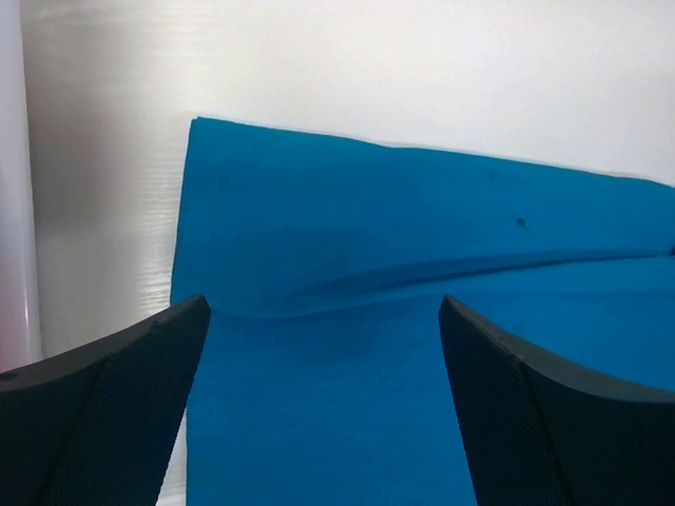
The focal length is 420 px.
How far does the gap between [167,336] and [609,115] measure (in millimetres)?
381

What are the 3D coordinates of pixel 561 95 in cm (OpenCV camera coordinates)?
(17.9, -12.9, 32.8)

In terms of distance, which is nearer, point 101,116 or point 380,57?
point 101,116

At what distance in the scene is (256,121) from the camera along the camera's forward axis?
0.27m

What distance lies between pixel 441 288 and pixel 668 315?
217 mm

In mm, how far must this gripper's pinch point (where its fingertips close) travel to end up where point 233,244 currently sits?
132

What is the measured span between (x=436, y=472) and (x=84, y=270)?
0.908 ft

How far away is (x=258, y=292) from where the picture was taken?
26.9 cm

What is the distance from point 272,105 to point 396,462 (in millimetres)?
262

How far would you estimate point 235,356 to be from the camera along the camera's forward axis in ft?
0.87

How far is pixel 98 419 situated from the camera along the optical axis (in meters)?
0.08

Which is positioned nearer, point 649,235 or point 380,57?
point 380,57

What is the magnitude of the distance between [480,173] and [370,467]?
22.8cm

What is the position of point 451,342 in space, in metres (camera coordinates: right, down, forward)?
(0.037, 0.027, 0.132)

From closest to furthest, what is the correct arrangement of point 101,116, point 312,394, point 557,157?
point 101,116 → point 312,394 → point 557,157

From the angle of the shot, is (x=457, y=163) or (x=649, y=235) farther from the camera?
(x=649, y=235)

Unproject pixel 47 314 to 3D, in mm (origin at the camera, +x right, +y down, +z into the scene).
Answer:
(-169, 34, 239)

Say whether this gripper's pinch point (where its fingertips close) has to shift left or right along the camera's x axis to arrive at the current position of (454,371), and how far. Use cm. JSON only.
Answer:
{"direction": "right", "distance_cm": 4.3}

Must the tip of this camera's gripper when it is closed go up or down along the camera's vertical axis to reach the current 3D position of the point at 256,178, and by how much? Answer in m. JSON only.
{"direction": "up", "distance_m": 0.067}

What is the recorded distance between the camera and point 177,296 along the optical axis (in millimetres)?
257

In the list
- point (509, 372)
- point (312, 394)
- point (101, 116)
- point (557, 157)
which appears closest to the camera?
point (509, 372)

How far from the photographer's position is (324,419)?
0.28 meters

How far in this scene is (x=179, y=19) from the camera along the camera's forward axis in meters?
0.26

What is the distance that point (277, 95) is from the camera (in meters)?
0.27

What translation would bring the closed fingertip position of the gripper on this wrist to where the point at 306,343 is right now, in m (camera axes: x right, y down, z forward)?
(-0.015, 0.041, 0.128)

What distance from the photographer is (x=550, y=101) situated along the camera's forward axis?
32.6cm

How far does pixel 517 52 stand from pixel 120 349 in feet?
1.13
